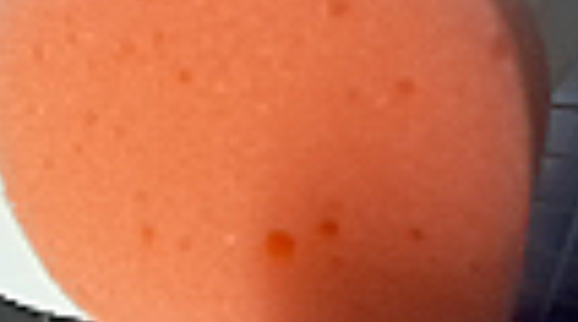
Question: Estimate the distance that separates the surface at (569,248) and the surface at (558,313).
1. 5.9 inches
2. 2.9 inches
Answer: 2

Question: How far away from the viewer does the surface at (575,95) sit?
1. 33.7 inches
2. 18.3 inches
Answer: 2

Question: Estimate depth: the surface at (564,291).
1. 30.0 inches
2. 20.6 inches
Answer: 2

